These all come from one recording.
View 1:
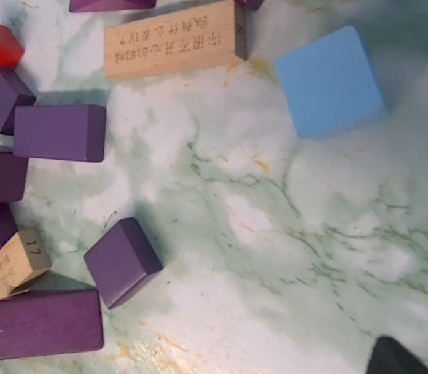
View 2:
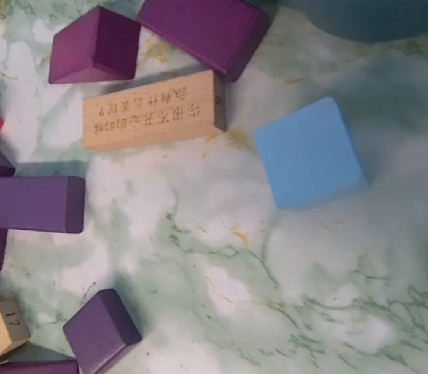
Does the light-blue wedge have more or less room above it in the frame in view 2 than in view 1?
More.
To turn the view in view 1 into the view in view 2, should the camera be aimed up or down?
Up.
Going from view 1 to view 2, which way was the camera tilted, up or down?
Up.
